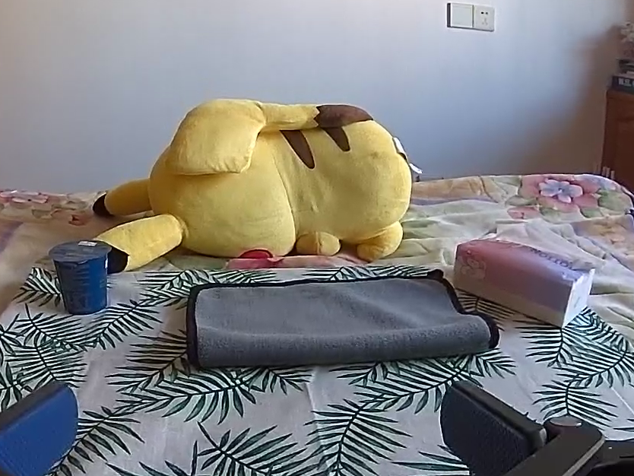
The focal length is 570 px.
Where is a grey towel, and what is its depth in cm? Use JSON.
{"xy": [334, 322], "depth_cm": 54.0}
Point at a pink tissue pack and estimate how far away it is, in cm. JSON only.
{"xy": [524, 280], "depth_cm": 56.8}
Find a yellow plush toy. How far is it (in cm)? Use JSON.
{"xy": [281, 189], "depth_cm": 77.3}
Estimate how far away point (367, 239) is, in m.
0.813
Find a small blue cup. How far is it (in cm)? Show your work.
Position in the image: (81, 277)
Edge pixels: (80, 241), (80, 315)
Apparent size = 315 − 241 = 74 px
Actual size ≈ 7.8 cm
Depth = focal length × actual size ÷ apparent size = 570 × 7.8 ÷ 74 = 60.1 cm
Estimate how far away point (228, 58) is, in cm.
166.8
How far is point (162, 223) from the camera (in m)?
0.736
